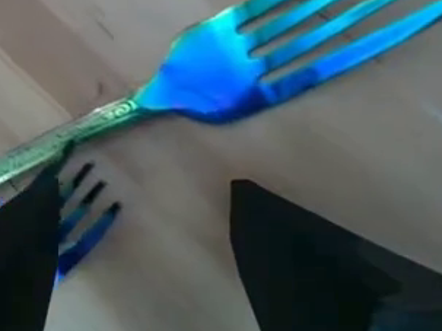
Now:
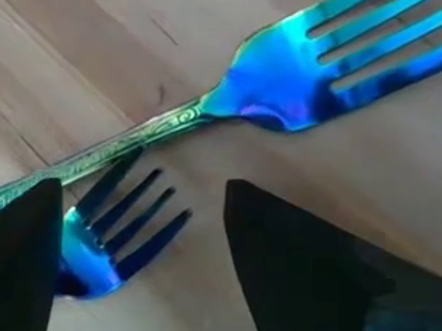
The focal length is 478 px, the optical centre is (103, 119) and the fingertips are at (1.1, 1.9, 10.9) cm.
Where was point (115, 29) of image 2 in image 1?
[56, 25]
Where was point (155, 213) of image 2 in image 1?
[89, 207]
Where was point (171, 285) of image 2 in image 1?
[108, 278]
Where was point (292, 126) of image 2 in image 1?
[221, 118]
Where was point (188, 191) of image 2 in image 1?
[125, 184]
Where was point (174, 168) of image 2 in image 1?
[111, 161]
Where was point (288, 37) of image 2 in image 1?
[217, 33]
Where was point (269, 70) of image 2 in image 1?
[200, 65]
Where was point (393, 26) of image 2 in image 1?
[315, 22]
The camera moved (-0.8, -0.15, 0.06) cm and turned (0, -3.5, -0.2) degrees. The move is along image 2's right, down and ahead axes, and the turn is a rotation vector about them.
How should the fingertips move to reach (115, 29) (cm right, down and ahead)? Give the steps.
Match in image 1: (56, 25)
Lens distortion: small
Corrected for the turn = (56, 25) rotated by (0, 3.5, 0.2) degrees = (86, 25)
Parallax in x = 86 − 115 = -29 px
Pixels from centre = 86 − 103 = -17 px
Depth = (focal length × move right − pixels from centre × move ahead) / parallax = (478 × (-0.8) − (-17) × 0.06) / (-29) = (-382.4 − (-1.02)) / (-29) = -381.38 / (-29) = 13.2 cm
Right of the camera = (x − centre x) × depth / focal length = (115 − 103) × 13.2 / 478 = 0.3 cm
Down from the camera = (y − centre y) × depth / focal length = (29 − 119) × 13.2 / 478 = -2.5 cm
Offset = (right, down, depth) − fingertips = (0.3, -2.5, 13.2) − (1.1, 1.9, 10.9) = (-0.8, -4.4, 2.3) cm
Between the fingers? no
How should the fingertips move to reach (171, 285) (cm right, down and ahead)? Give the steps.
Match in image 1: (108, 278)
Lens distortion: small
Corrected for the turn = (108, 278) rotated by (0, 3.5, 0.2) degrees = (137, 278)
Parallax in x = 137 − 171 = -34 px
Pixels from centre = 137 − 103 = 34 px
Depth = (focal length × move right − pixels from centre × move ahead) / parallax = (478 × (-0.8) − 34 × 0.06) / (-34) = (-382.4 − 2.04) / (-34) = -384.44 / (-34) = 11.3 cm
Right of the camera = (x − centre x) × depth / focal length = (171 − 103) × 11.3 / 478 = 1.6 cm
Down from the camera = (y − centre y) × depth / focal length = (285 − 119) × 11.3 / 478 = 3.9 cm
Offset = (right, down, depth) − fingertips = (1.6, 3.9, 11.3) − (1.1, 1.9, 10.9) = (0.5, 2.0, 0.4) cm
Between the fingers? no
